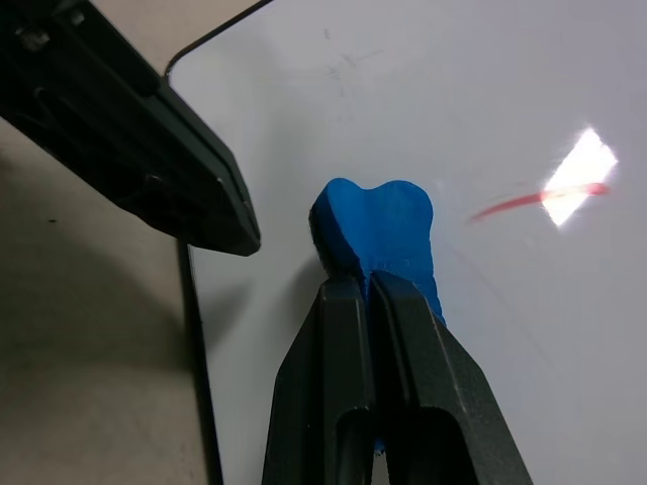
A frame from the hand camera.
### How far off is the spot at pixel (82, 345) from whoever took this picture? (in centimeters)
11.1 cm.

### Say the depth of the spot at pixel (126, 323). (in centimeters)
11.9 cm.

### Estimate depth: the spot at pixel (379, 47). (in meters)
0.150 m.

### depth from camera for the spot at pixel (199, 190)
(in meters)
0.093 m.

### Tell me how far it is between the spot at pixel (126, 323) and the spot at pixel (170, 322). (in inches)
0.5 in.

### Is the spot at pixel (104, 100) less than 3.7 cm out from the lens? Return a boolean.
False

